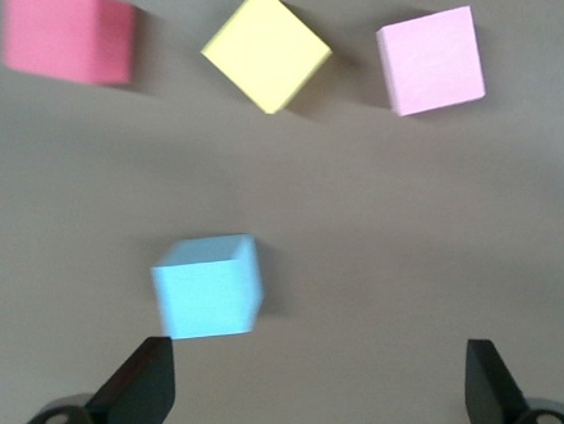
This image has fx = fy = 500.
- How far do you have to raise or lower the gripper, in its own frame, to point straight at the yellow block at (262, 49)? Measure in mm. Answer in JSON. Use signs: + is up.
- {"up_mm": 134}
- How far do you have to raise or lower the gripper, in its own frame, to point straight at the pink block at (430, 55)? Measure in mm. Answer in JSON. Positive means up.
- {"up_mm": 131}
- You're trying to reach the pink block at (430, 55). Move left or right? Answer in JSON.
- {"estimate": "right"}
- So is the blue block at (206, 279) left of the fingers, or right of them? Answer in JSON.
- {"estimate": "left"}
